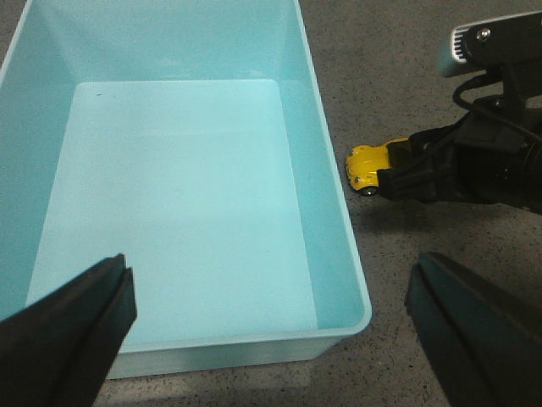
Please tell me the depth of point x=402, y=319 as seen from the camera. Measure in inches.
12.8 in from the camera.
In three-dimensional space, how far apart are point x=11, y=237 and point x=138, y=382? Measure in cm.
Roughly 13.7 cm.
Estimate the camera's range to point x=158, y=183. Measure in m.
Around 0.380 m.
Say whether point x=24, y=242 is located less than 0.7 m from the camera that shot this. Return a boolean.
true
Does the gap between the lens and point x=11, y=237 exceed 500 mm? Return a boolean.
false
